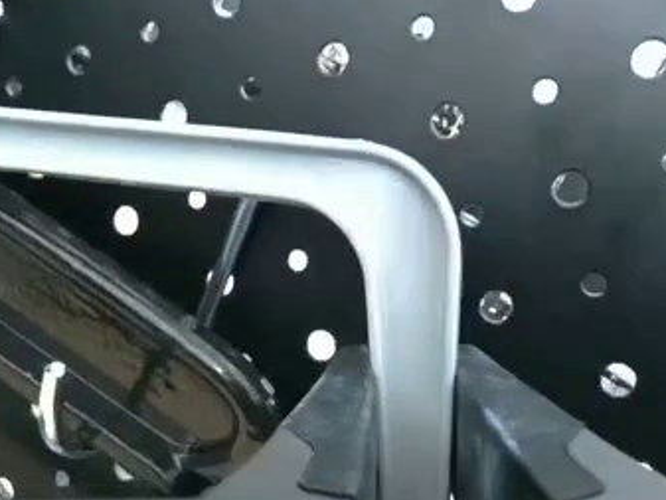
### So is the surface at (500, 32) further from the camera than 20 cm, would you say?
nope

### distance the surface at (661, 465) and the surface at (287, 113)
approximately 9.7 cm

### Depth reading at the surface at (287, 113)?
approximately 13.0 cm

